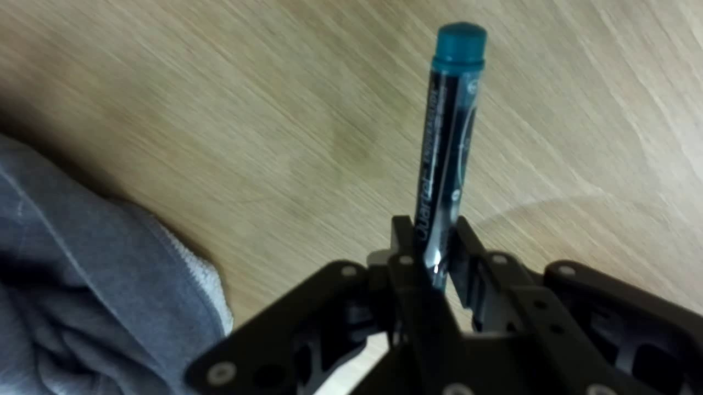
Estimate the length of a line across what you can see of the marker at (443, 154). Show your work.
Physical size ≈ 1.5 cm
Edges: (422, 151), (467, 159)
Size in pixels = √((467 - 422)² + (159 - 151)²) = 46 px
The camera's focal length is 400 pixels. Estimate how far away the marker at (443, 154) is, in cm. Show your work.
Depth = focal length · physical size / size in pixels = 400 · 1.5 / 46 = 13.0 cm
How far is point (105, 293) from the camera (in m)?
0.190
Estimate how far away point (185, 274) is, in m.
0.217
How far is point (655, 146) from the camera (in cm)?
18.7
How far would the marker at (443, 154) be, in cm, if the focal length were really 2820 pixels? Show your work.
Depth = focal length · physical size / size in pixels = 2820 · 1.5 / 46 = 92.0 cm
